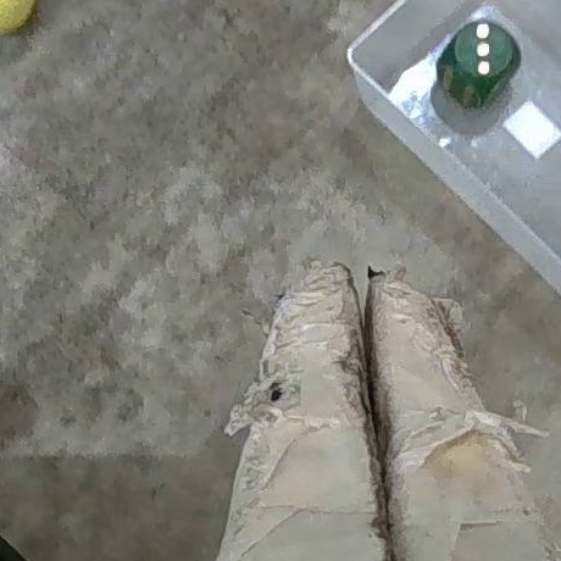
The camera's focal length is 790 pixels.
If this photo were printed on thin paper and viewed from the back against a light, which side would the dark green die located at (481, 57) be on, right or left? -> Left.
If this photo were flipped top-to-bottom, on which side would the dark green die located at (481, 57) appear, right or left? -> Right.
